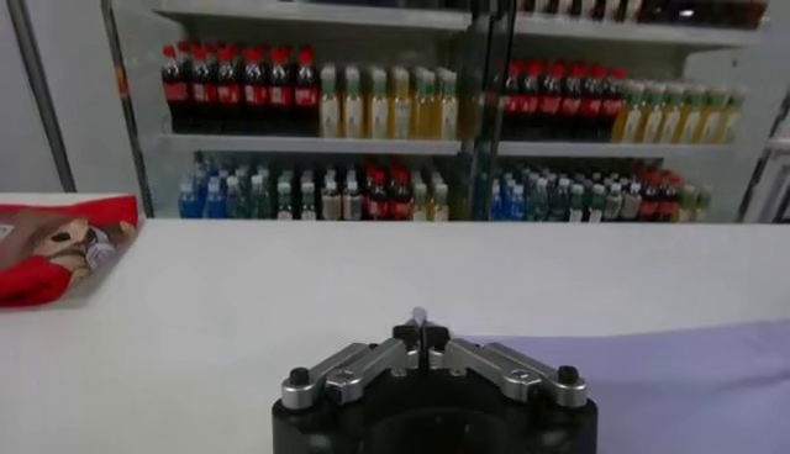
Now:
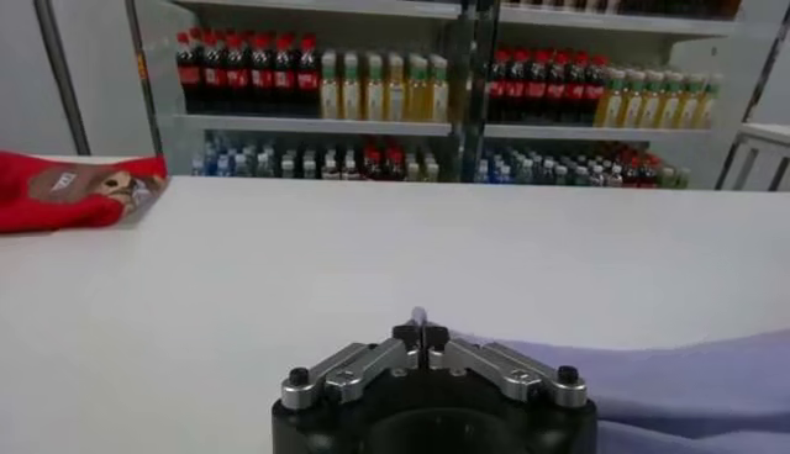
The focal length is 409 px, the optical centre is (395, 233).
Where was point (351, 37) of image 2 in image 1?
[352, 50]
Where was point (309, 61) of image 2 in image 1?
[307, 75]
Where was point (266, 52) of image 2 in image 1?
[260, 66]
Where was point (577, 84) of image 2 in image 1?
[593, 98]
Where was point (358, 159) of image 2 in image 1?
[360, 180]
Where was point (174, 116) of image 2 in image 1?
[159, 136]
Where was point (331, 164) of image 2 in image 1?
[331, 186]
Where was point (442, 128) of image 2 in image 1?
[451, 147]
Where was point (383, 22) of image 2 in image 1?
[385, 34]
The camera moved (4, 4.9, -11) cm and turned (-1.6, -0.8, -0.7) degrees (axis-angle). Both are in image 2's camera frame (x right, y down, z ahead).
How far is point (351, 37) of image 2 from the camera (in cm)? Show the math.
In image 1: (352, 50)
Lens distortion: small
With the camera's turn undone = (352, 50) rotated by (1.6, 0.8, 0.7) degrees = (360, 36)
Disparity in x = 360 - 351 = 9 px, too small to triangulate
Depth by eye: about 153.7 cm
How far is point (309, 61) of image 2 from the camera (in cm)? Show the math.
In image 1: (307, 75)
Lens distortion: small
With the camera's turn undone = (307, 75) rotated by (1.6, 0.8, 0.7) degrees = (314, 61)
Disparity in x = 314 - 309 = 5 px, too small to triangulate
Depth by eye: about 127.2 cm
